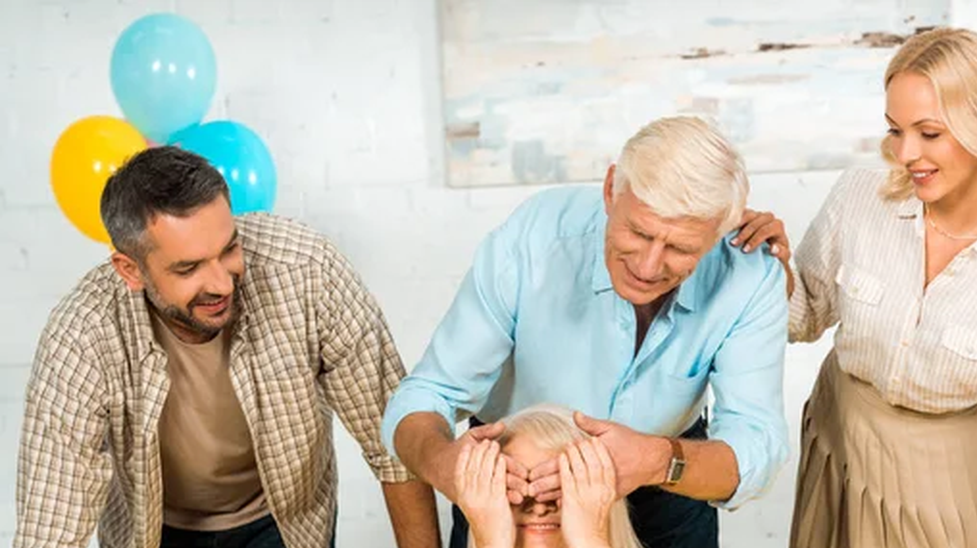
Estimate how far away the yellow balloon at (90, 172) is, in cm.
342.6
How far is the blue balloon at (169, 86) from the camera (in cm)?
347.5
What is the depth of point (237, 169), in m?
3.48
